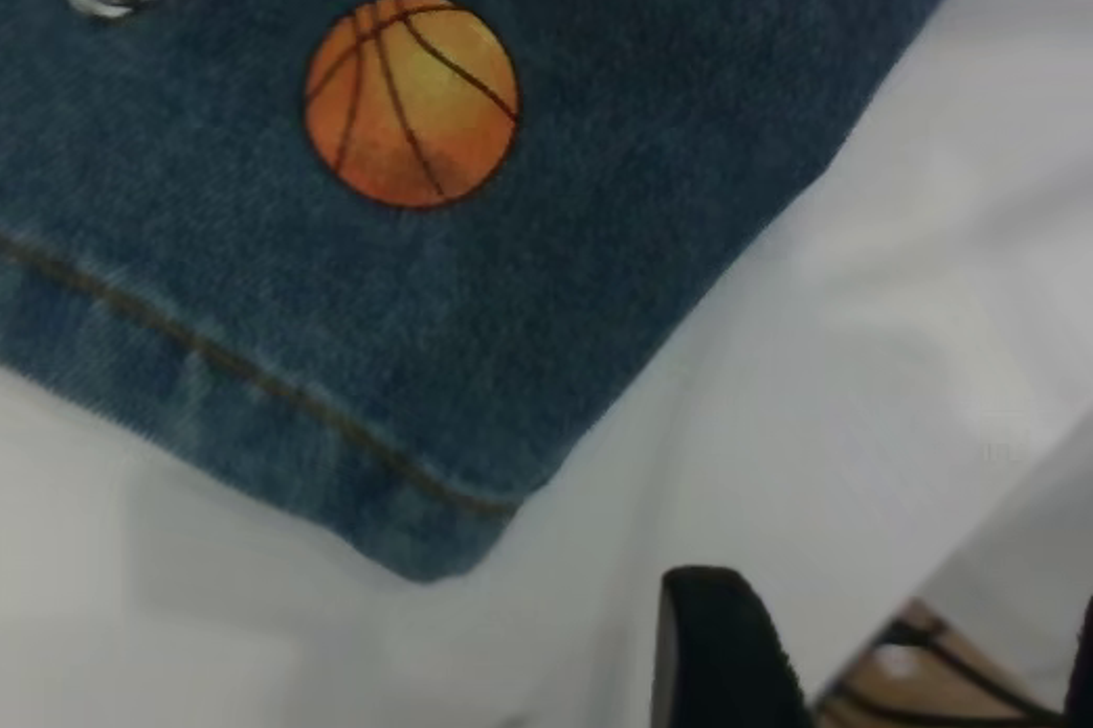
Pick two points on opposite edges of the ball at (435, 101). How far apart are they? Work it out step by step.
Physical span ≈ 2.9 cm
Edge pixels: (304, 101), (518, 101)
Span in the image = 518 - 304 = 214 px
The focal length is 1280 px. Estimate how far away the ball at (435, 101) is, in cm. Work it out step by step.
Distance from the camera = focal length * physical span / span in the image = 1280 * 2.9 / 214 = 17.3 cm
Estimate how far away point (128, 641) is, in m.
0.199
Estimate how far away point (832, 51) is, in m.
0.171
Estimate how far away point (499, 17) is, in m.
0.169
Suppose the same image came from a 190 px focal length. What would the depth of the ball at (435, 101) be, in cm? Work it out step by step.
Distance from the camera = focal length * physical span / span in the image = 190 * 2.9 / 214 = 2.6 cm
